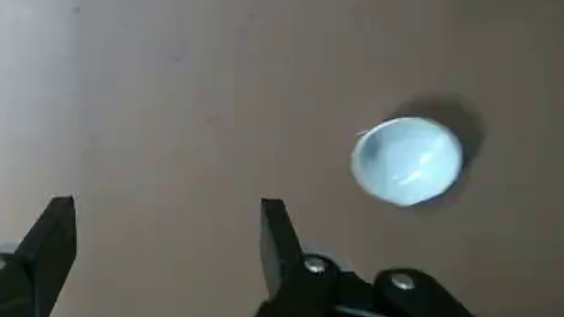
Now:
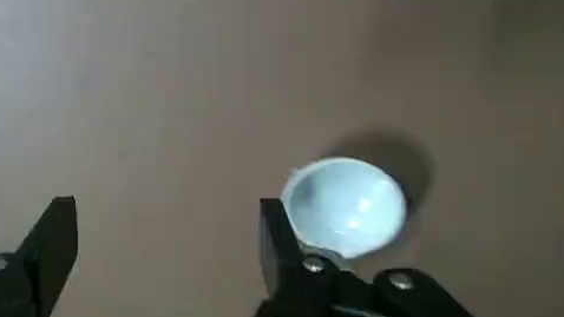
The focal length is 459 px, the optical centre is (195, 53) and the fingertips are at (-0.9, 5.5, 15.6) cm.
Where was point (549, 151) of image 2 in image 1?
out of view
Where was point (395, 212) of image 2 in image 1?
[453, 163]
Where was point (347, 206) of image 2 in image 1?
[410, 159]
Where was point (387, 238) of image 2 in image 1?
[444, 186]
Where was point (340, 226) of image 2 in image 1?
[403, 177]
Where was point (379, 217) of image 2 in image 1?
[438, 168]
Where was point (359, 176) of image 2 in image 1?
[422, 132]
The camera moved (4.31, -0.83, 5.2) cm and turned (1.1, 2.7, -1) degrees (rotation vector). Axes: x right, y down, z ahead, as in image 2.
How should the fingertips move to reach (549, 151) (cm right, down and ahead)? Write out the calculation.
Same point in image 1: out of view, so can't triangulate
Estimated depth ≈ 25.0 cm
Right of the camera ≈ 19.5 cm
Down from the camera ≈ 5.4 cm
From the fingertips = (right, down, depth) - fingertips = (19.5, 5.4, 25.0) - (-0.9, 5.5, 15.6) = (20.4, -0.1, 9.4) cm
Between the fingers? no
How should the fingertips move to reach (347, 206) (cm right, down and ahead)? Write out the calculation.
Same point in image 1: (410, 159)
Lens distortion: small
Without the rotation = (410, 159) rotated by (-1.1, -2.7, 1) degrees = (383, 170)
Shift in x = 383 - 347 = 36 px
Pixels from centre = 383 - 195 = 188 px
Depth = (focal length * move right - pixels from centre * move ahead) / shift = (459 * 4.31 - 188 * 5.2) / 36 = (1978.29 - 977.6) / 36 = 1000.69 / 36 = 27.8 cm
Right of the camera ≈ 9.3 cm
Down from the camera ≈ 9.4 cm
From the fingertips = (right, down, depth) - fingertips = (9.3, 9.4, 27.8) - (-0.9, 5.5, 15.6) = (10.2, 3.9, 12.2) cm
Between the fingers? no
